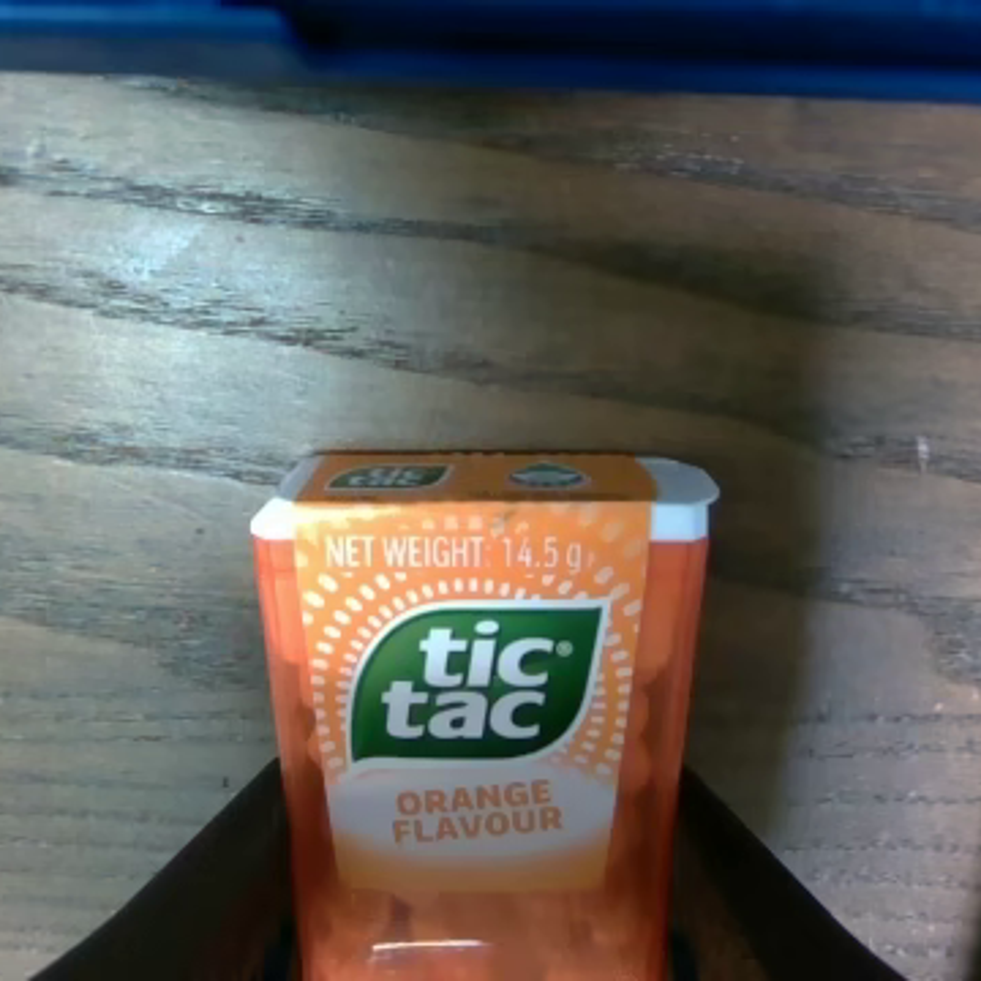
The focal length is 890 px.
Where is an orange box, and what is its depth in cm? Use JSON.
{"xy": [478, 576], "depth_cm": 7.1}
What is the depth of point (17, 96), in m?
0.078
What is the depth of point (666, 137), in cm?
7.9
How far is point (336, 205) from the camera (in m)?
0.081
